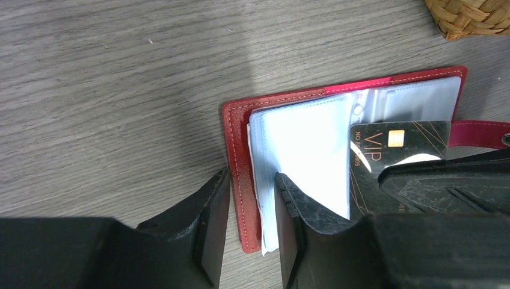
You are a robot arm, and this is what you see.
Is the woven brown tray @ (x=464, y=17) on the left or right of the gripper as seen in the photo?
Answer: right
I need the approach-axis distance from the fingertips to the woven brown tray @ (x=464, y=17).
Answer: 1.8 in
